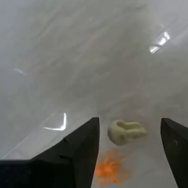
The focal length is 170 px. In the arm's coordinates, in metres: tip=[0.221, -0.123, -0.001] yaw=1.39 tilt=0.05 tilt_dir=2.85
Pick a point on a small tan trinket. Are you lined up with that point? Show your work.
Small tan trinket: pixel (126, 132)
Spot straight below the gripper: (130, 121)
Error right in the image ≈ -0.003 m
Error up in the image ≈ -0.007 m
Image right, in the arm's axes = (cos(yaw), sin(yaw)) = (cos(1.39), sin(1.39)) = (0.180, 0.984)
Image up, in the arm's axes = (-sin(yaw), cos(yaw)) = (-0.984, 0.180)
Move = error right * image right + error up * image up = -0.003 * (0.180, 0.984) + (-0.007) * (-0.984, 0.180) = (0.006, -0.004) m
Target = tip + move = (0.221, -0.123) + (0.006, -0.004) = (0.227, -0.127) m
Length of the move = sqrt(0.006^2 + (-0.004)^2) = 0.007 m
Lined up (within 0.02 m)? 0.007 < 0.02, so yes
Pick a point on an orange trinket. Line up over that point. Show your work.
Orange trinket: pixel (109, 168)
Spot straight below the gripper: (130, 121)
Error right in the image ≈ -0.015 m
Error up in the image ≈ -0.042 m
Image right, in the arm's axes = (cos(yaw), sin(yaw)) = (cos(1.39), sin(1.39)) = (0.180, 0.984)
Image up, in the arm's axes = (-sin(yaw), cos(yaw)) = (-0.984, 0.180)
Move = error right * image right + error up * image up = -0.015 * (0.180, 0.984) + (-0.042) * (-0.984, 0.180) = (0.039, -0.022) m
Target = tip + move = (0.221, -0.123) + (0.039, -0.022) = (0.260, -0.145) m
Length of the move = sqrt(0.039^2 + (-0.022)^2) = 0.045 m
Lined up to begin with (within 0.02 m)? 0.045 >= 0.02, so no
